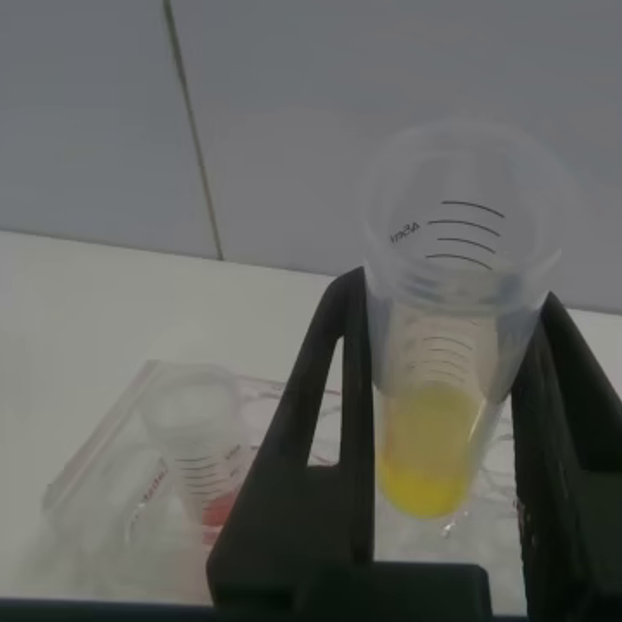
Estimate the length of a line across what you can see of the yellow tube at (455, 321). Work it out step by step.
True size ≈ 3.1 cm
Endpoints: (368, 321), (536, 321)
Size in pixels = 536 − 368 = 168 px
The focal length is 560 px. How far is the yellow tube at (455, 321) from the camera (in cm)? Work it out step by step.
Depth = focal length × true size ÷ size in pixels = 560 × 3.1 ÷ 168 = 10.3 cm
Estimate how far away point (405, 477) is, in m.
0.130
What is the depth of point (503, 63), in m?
0.319
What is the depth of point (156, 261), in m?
0.453
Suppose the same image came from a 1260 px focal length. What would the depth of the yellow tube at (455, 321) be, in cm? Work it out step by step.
Depth = focal length × true size ÷ size in pixels = 1260 × 3.1 ÷ 168 = 23.2 cm
